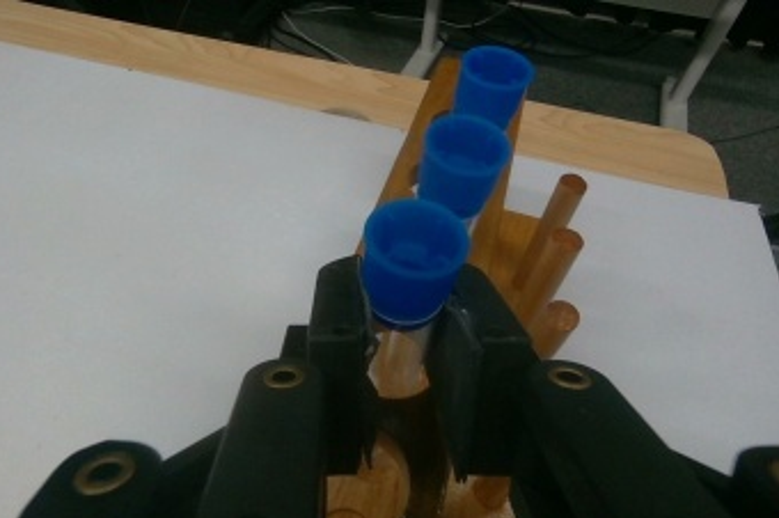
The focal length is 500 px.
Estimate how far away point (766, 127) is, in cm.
142.5
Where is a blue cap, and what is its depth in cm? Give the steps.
Pixel: (418, 241)
Opposite edges: (415, 200), (415, 326)
Apparent size = 326 − 200 = 126 px
Physical size ≈ 1.9 cm
Distance from the camera = focal length × physical size ÷ apparent size = 500 × 1.9 ÷ 126 = 7.5 cm
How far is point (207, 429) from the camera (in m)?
0.187
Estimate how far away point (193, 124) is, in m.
0.310
